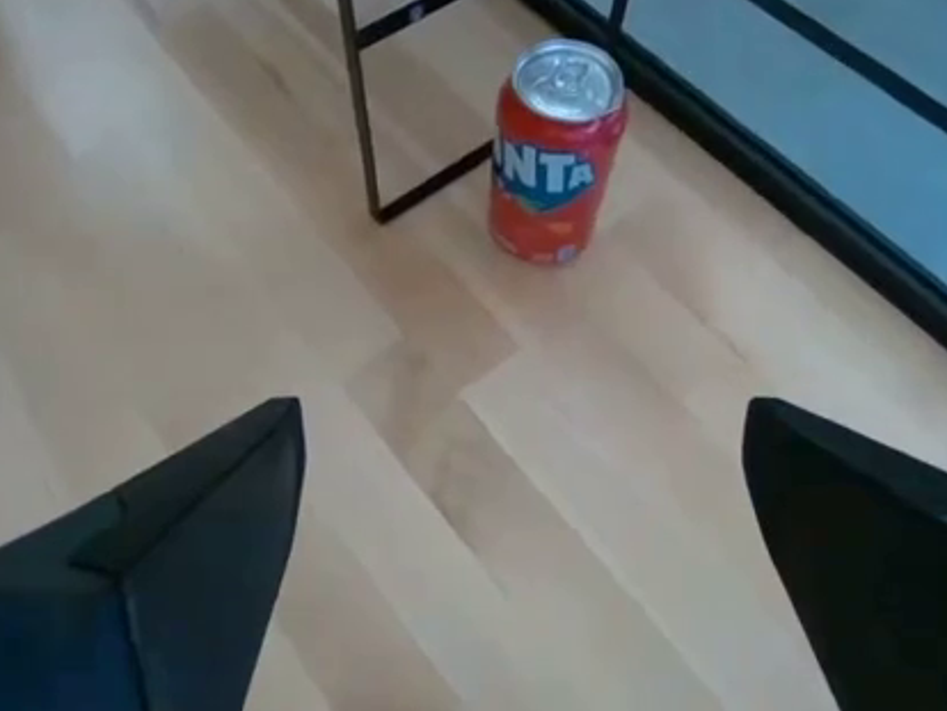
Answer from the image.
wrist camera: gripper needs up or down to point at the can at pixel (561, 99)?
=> up
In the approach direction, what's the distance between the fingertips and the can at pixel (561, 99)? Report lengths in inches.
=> 10.8
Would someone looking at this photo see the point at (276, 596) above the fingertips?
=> no
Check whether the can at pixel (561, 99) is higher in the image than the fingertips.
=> yes
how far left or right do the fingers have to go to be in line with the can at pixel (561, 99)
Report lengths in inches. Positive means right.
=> +1.5
